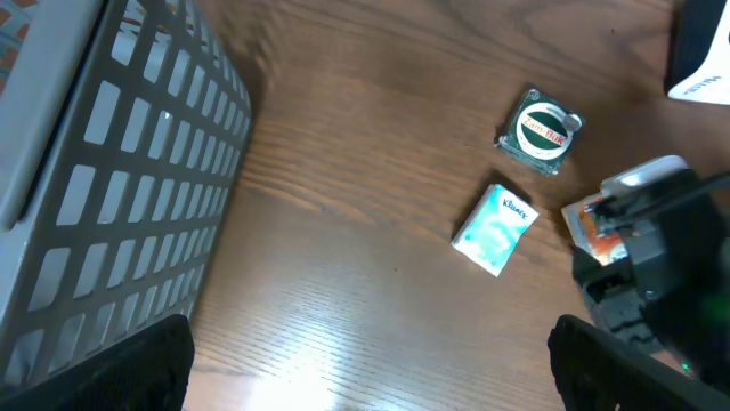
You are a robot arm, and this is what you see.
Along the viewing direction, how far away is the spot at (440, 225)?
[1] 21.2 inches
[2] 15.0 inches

[2]

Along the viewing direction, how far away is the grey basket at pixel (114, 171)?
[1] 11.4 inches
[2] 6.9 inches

[2]

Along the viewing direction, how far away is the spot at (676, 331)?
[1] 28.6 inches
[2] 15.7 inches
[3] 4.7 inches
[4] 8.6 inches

[4]

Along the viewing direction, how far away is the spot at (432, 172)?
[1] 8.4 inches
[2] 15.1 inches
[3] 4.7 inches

[2]

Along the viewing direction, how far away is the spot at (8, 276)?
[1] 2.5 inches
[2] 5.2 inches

[2]

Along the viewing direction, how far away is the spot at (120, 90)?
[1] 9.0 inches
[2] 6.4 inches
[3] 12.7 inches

[2]

